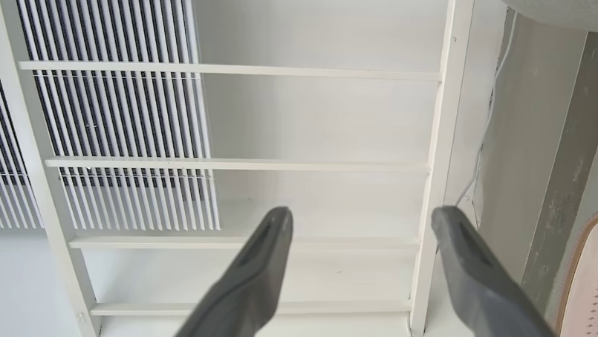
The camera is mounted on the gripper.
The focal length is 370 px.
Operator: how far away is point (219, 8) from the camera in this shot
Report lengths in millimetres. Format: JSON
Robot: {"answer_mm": 940}
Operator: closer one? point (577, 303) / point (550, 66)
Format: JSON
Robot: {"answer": "point (577, 303)"}
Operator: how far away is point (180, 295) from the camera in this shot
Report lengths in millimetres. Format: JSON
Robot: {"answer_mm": 1043}
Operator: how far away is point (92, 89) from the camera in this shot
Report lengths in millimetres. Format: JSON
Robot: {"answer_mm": 872}
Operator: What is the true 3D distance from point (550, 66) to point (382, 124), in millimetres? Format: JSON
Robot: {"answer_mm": 452}
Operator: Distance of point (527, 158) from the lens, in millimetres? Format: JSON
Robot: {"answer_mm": 684}
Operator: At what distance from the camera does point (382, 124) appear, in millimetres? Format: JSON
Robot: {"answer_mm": 1000}
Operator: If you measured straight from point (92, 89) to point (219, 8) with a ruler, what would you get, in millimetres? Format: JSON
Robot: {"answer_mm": 346}
